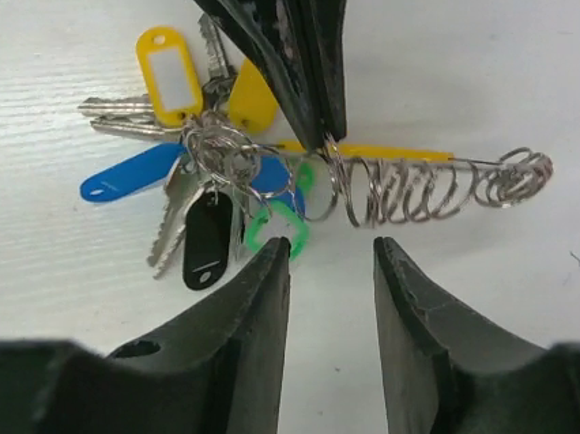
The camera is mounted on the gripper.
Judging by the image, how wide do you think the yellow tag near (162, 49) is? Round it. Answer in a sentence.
The breadth of the yellow tag near (162, 49) is about 2 centimetres.

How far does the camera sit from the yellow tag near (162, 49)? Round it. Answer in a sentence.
Looking through the camera, the yellow tag near (162, 49) is about 24 centimetres away.

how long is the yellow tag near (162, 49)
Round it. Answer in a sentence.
Along its longest axis, the yellow tag near (162, 49) measures 5 centimetres.

